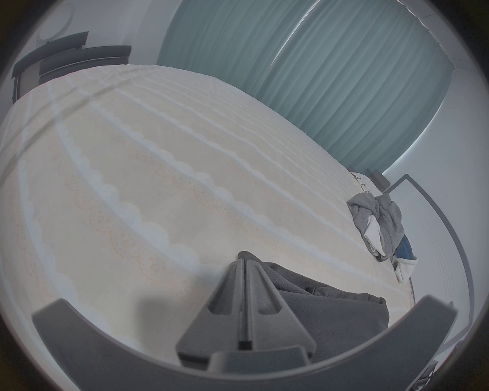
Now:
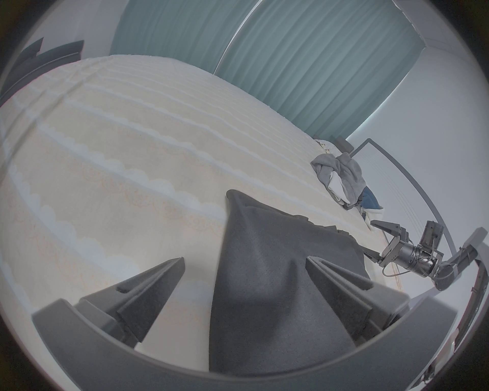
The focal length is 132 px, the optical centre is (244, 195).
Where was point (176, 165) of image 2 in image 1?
[182, 204]
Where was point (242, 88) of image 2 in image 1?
[279, 112]
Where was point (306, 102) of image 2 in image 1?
[343, 132]
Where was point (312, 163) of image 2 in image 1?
[348, 202]
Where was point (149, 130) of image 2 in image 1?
[163, 152]
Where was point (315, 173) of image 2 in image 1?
[351, 216]
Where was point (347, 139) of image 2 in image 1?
[383, 173]
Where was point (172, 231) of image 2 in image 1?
[155, 298]
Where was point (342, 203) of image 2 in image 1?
[376, 254]
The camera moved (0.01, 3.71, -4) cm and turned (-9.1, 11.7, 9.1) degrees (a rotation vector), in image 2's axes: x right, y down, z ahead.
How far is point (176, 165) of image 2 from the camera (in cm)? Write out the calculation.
Match in image 1: (182, 204)
Lens distortion: too large to triangulate
Estimated depth ~ 14.1 cm
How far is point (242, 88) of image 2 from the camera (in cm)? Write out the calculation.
Match in image 1: (279, 112)
Lens distortion: too large to triangulate
Estimated depth ~ 114.8 cm
